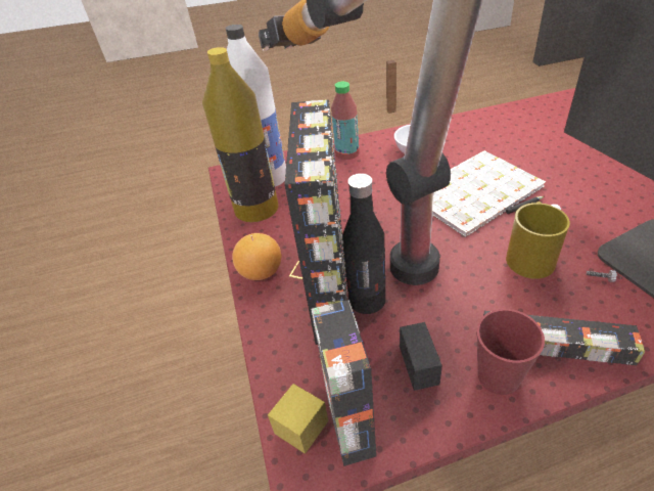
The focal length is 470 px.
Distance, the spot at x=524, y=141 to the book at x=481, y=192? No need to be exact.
~25 cm

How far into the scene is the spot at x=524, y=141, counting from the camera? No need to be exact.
It's 105 cm away.

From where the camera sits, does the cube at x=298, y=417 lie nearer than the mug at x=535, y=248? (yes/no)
Yes

